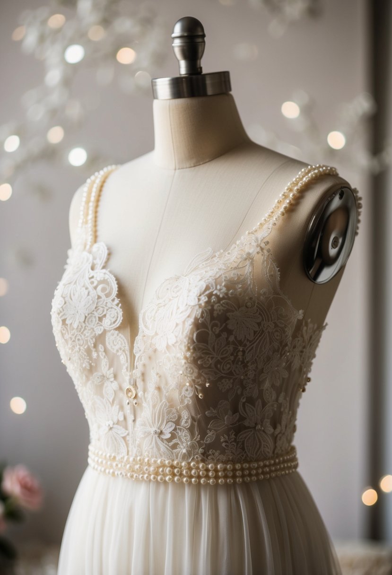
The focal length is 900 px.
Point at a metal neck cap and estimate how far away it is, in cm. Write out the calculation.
Pixel: (189, 66)
Endpoints: (189, 16), (190, 96)
Size in pixels = sqrt((190 - 189)**2 + (96 - 16)**2) = 80 px
True size ~ 10.3 cm
Distance = focal length * true size / size in pixels = 900 * 10.3 / 80 = 115.9 cm
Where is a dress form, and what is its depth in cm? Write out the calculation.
Pixel: (202, 203)
Endpoints: (78, 191), (312, 214)
Size in pixels = sqrt((312 - 78)**2 + (214 - 191)**2) = 235 px
True size ~ 30.7 cm
Distance = focal length * true size / size in pixels = 900 * 30.7 / 235 = 117.6 cm
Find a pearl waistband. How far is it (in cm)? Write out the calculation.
Pixel: (191, 468)
Endpoints: (90, 465), (295, 470)
Size in pixels = sqrt((295 - 90)**2 + (470 - 465)**2) = 205 px
True size ~ 24.8 cm
Distance = focal length * true size / size in pixels = 900 * 24.8 / 205 = 108.9 cm
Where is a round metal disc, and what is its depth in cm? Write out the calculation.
Pixel: (330, 236)
Endpoints: (315, 283), (346, 187)
Size in pixels = sqrt((346 - 315)**2 + (283 - 187)**2) = 101 px
True size ~ 12.2 cm
Distance = focal length * true size / size in pixels = 900 * 12.2 / 101 = 108.7 cm
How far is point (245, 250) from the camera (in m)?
1.079
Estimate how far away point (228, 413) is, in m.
1.065
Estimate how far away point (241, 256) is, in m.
1.070
